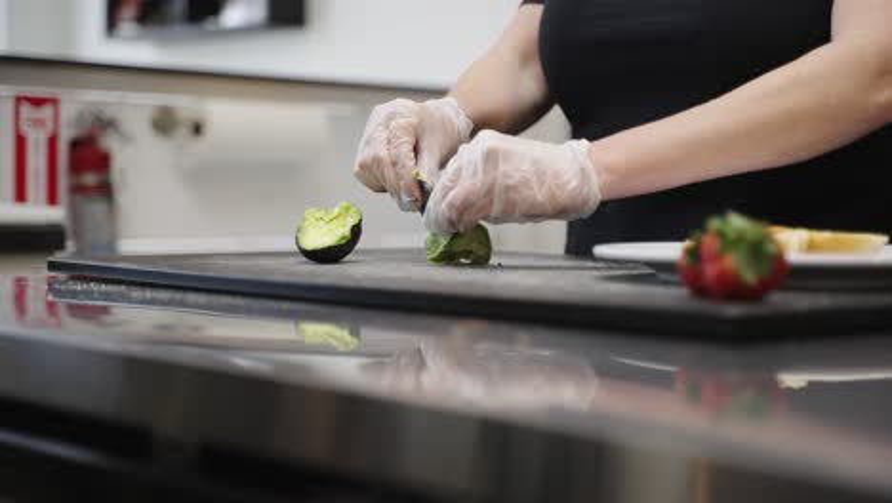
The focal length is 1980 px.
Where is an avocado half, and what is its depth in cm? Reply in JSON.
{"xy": [460, 248], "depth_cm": 171.4}
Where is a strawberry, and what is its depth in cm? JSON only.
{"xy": [732, 260], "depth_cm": 127.1}
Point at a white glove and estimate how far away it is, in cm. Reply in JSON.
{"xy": [513, 183], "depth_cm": 171.0}
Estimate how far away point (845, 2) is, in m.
1.788
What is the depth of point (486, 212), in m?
1.733
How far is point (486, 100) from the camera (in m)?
2.220
